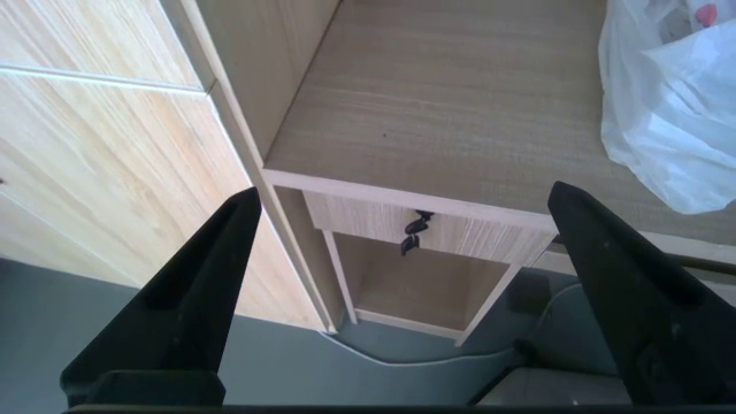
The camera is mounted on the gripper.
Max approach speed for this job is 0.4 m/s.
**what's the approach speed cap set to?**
The approach speed is capped at 0.4 m/s.

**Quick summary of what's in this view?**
An open black gripper is over light wood furniture, with a white plastic bag on a wooden surface at the right, a small wooden unit with a dark handle below, and a cable on the grey floor.

**If I'm looking through this camera, how far away is pixel (x=553, y=338)?**
0.963 metres

**which of pixel (x=105, y=77) and pixel (x=327, y=373) does the camera see from farther away**
Pixel (x=327, y=373)

**Tell me the depth offset from the spot located at (x=415, y=230) to pixel (x=557, y=316).**
0.577 metres

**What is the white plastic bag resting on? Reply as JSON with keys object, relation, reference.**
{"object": "white plastic bag", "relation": "on", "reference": "wooden surface"}

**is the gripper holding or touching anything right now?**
No, the jaws are open with nothing between them.

**In three-dimensional space, how far apart are pixel (x=386, y=100) and the spot located at (x=415, y=230)?**
0.155 metres

